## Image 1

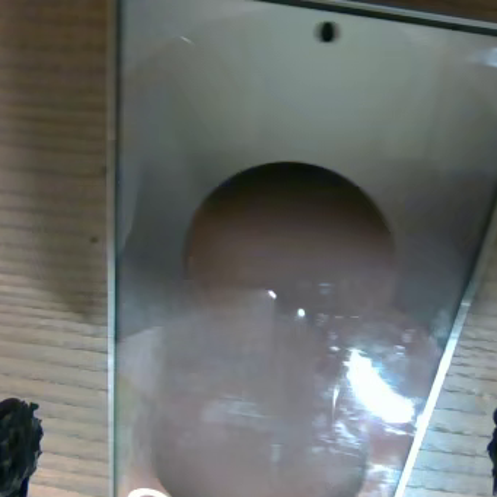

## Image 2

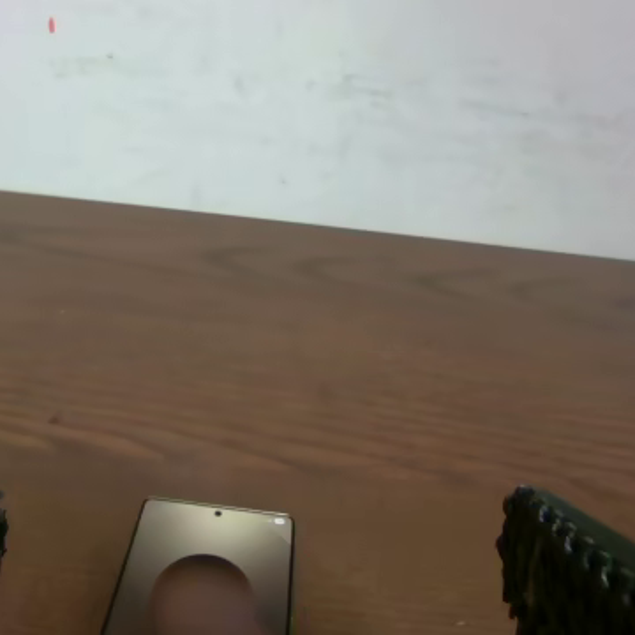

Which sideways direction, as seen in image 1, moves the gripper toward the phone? right
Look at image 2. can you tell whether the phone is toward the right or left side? left
